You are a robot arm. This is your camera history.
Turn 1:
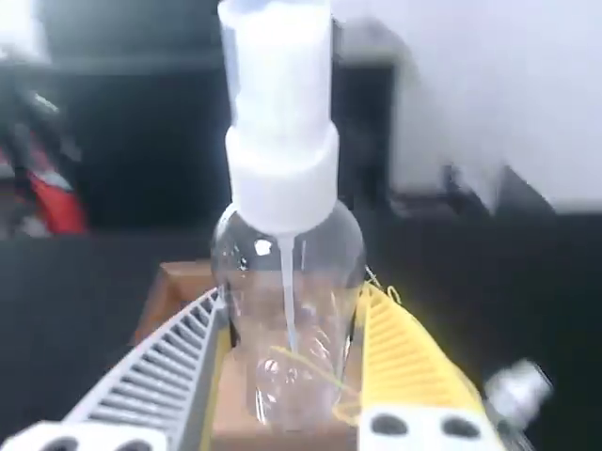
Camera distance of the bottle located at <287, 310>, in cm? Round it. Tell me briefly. Maybe 11 centimetres.
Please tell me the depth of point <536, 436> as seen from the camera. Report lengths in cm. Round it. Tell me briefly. 31 centimetres, roughly.
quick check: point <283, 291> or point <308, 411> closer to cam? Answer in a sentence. The closer one is point <283, 291>.
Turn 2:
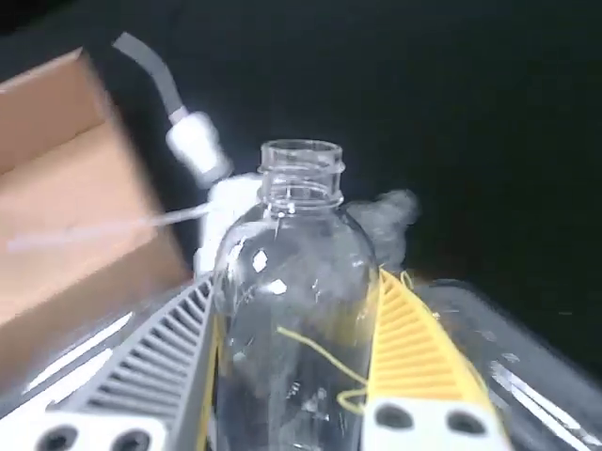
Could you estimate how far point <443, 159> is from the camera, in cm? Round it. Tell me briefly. Roughly 30 centimetres from the viewpoint.
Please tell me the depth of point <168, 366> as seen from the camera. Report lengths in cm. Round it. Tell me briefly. About 9 centimetres from the camera.
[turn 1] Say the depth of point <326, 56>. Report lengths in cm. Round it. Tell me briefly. 8 centimetres or so.
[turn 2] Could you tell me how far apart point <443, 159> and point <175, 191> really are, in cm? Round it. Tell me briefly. ~22 centimetres
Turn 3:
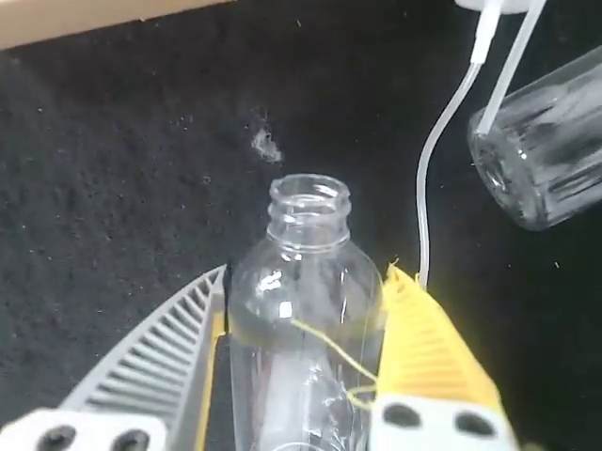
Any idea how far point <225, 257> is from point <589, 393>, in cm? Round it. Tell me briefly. About 18 centimetres, straight-line.
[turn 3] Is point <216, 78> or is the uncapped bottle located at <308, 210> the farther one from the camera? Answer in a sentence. I'd go with point <216, 78>.
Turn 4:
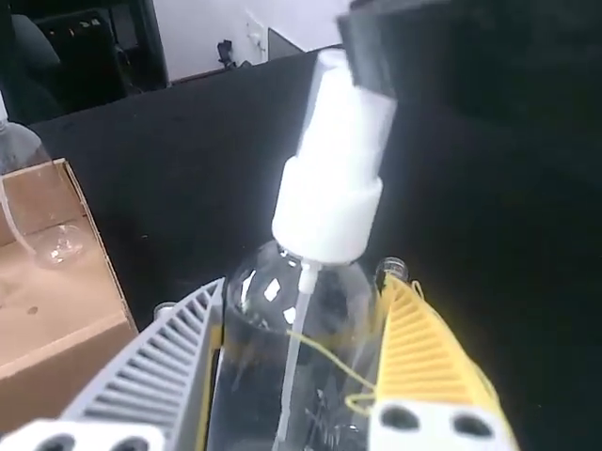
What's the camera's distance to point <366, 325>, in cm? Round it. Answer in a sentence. Point <366, 325> sits about 11 centimetres away.
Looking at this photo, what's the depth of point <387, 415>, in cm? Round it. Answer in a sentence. I'd estimate 8 centimetres.
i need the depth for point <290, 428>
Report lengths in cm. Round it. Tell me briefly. Approximately 12 centimetres.
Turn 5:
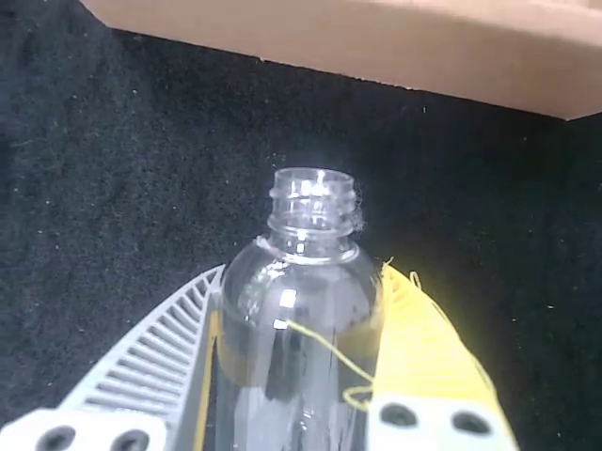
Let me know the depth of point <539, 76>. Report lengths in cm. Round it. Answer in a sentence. It's 12 centimetres away.
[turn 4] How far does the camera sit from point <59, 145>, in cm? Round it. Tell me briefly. 52 centimetres, roughly.
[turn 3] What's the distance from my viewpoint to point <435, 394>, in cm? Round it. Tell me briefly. 9 centimetres, roughly.
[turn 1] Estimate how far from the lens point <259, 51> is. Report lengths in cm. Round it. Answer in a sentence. Its depth is about 7 centimetres.
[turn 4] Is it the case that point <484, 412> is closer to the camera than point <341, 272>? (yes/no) yes
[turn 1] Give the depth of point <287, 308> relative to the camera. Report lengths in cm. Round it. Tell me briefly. Depth: 11 centimetres.
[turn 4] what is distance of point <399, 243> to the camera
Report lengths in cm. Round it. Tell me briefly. 36 centimetres or so.
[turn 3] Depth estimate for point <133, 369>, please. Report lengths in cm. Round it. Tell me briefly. Somewhere near 9 centimetres.
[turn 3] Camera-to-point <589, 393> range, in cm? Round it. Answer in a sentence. I'd say 20 centimetres.
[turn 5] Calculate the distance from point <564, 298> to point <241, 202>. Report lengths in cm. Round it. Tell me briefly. Close to 12 centimetres.
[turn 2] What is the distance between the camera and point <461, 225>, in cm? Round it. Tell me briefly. Around 26 centimetres.
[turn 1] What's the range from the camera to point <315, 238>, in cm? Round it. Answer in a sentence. I'd say 10 centimetres.
